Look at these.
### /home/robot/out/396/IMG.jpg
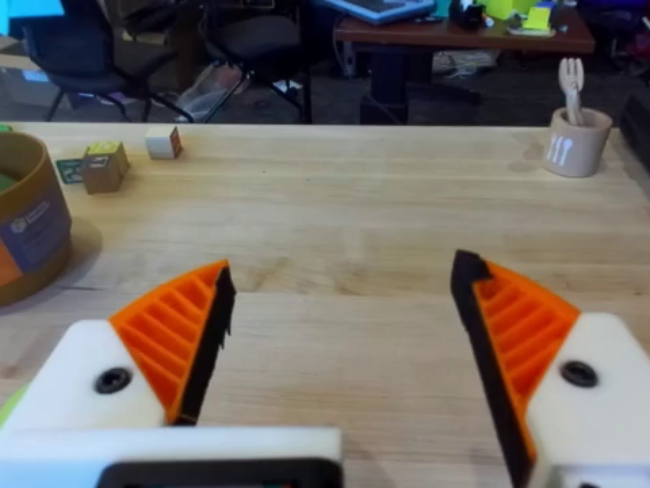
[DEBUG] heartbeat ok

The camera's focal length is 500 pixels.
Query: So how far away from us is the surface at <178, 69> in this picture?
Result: approx. 248.2 cm
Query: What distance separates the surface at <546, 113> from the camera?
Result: approx. 242.6 cm
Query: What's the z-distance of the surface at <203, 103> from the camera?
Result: approx. 246.1 cm
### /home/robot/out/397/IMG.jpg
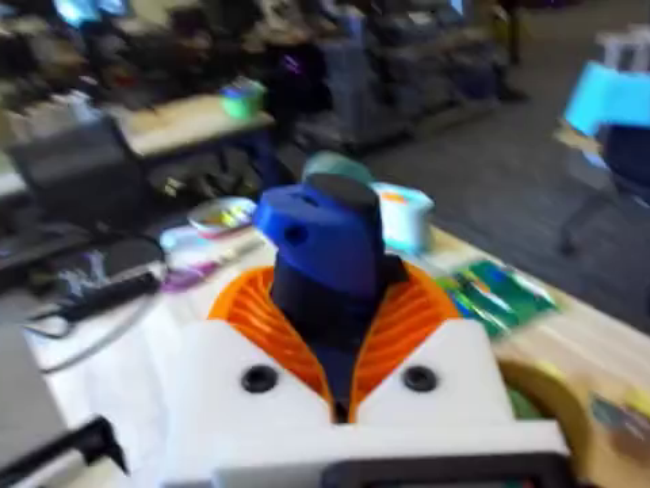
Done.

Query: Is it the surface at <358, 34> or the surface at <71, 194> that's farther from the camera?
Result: the surface at <358, 34>
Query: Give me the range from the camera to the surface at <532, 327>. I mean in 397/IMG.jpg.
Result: approx. 66.8 cm
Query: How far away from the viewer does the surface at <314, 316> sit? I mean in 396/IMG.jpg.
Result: approx. 38.6 cm
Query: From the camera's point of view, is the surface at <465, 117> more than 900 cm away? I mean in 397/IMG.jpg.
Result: no
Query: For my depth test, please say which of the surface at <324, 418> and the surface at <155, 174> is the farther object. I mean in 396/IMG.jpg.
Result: the surface at <155, 174>
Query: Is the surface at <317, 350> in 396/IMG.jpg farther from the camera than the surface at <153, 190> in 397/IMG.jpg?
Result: no
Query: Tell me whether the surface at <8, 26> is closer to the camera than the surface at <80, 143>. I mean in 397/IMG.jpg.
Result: no
